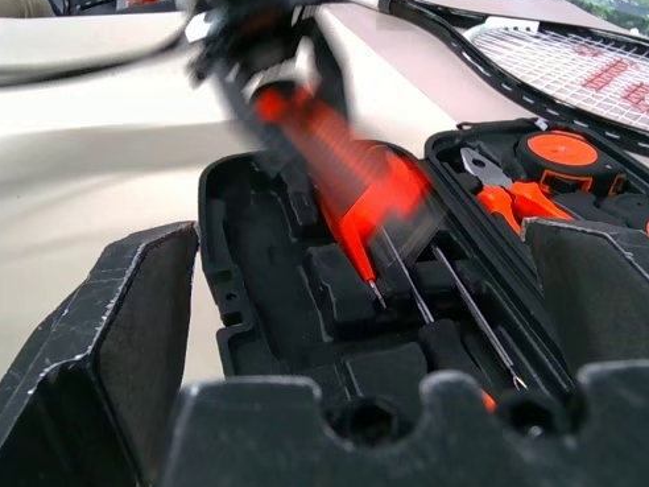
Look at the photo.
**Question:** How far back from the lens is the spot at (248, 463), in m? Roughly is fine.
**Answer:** roughly 0.05 m

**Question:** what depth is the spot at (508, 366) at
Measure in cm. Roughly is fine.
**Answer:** roughly 23 cm

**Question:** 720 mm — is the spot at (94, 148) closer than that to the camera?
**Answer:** yes

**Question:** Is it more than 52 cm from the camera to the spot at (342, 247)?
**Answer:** no

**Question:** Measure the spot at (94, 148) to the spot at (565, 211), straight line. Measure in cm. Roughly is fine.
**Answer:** roughly 31 cm

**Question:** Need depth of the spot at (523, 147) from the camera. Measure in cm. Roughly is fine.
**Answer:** roughly 34 cm

